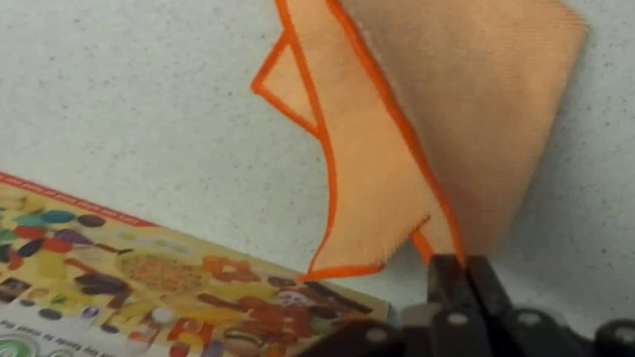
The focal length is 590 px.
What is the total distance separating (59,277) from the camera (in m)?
0.320

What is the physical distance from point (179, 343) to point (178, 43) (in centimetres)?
16.4

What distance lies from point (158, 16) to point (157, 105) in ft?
0.166

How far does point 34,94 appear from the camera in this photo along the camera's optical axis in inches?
14.54

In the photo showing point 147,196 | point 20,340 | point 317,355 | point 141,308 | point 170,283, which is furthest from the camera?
point 147,196

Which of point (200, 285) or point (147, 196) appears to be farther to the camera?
point (147, 196)

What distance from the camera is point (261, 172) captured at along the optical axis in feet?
1.170

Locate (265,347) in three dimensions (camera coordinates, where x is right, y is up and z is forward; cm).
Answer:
(-2.7, -9.0, 30.8)

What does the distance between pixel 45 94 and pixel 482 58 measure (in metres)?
0.257

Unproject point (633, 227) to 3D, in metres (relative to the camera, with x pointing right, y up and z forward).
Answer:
(0.177, -0.027, 0.319)

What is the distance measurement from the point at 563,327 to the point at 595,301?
25.0cm

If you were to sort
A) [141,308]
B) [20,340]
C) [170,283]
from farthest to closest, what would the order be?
[170,283], [141,308], [20,340]

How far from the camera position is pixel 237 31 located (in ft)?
1.070

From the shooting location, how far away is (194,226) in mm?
382

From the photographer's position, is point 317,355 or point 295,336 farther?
point 295,336

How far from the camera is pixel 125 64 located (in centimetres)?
34.8

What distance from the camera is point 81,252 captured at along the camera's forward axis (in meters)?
0.343

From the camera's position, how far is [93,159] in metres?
0.379

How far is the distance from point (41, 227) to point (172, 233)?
7.5 cm

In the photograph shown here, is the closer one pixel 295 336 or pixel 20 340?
pixel 20 340

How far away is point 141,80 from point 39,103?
0.071 metres

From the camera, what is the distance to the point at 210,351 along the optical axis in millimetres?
295

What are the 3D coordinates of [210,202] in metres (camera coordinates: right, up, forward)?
(-0.067, -0.015, 0.372)
